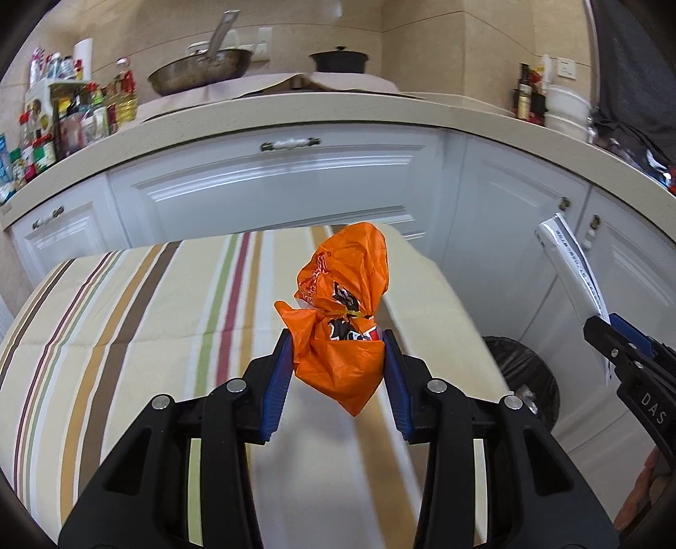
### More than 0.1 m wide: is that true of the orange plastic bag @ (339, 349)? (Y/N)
N

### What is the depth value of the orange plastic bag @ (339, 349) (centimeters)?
Depth: 10.9 cm.

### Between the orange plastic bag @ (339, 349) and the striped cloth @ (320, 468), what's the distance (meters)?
My estimate is 0.105 m.

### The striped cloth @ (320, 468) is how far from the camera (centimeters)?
The camera is 14.0 cm from the striped cloth @ (320, 468).

